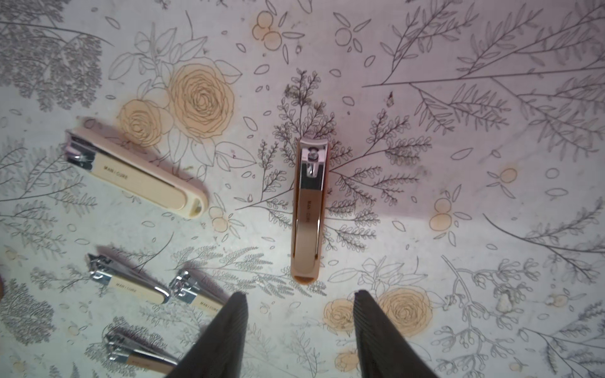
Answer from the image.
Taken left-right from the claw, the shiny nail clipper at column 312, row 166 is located 6 millimetres to the right.
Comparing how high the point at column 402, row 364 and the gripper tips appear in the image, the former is lower.
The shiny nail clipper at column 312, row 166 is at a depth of 114 millimetres.
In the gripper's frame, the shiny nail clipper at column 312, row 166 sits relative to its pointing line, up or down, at 46 millimetres up.
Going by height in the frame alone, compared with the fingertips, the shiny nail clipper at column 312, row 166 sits higher.
